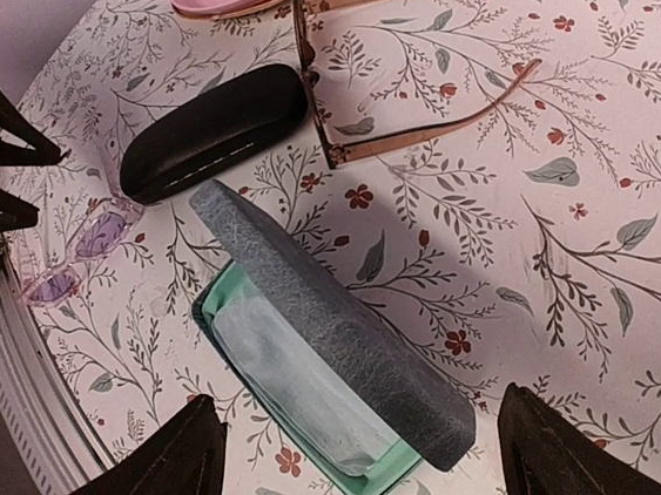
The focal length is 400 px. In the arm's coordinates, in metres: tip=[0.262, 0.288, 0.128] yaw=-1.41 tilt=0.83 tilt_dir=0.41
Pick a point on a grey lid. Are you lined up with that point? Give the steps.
Grey lid: pixel (426, 412)
Going straight down, the gripper lands at: (389, 399)
Error right in the picture ≈ 0.012 m
Error up in the picture ≈ -0.005 m
Picture right, in the arm's axes = (cos(yaw), sin(yaw)) = (cos(-1.41), sin(-1.41)) = (0.160, -0.987)
Picture up, in the arm's axes = (-sin(yaw), cos(yaw)) = (0.987, 0.160)
Move = error right * picture right + error up * picture up = 0.012 * (0.160, -0.987) + (-0.005) * (0.987, 0.160) = (-0.003, -0.013) m
New position = tip + move = (0.262, 0.288) + (-0.003, -0.013) = (0.259, 0.275) m
Length of the move = sqrt((-0.003)^2 + (-0.013)^2) = 0.013 m
Lined up (within 0.02 m)? 0.013 < 0.02, so yes
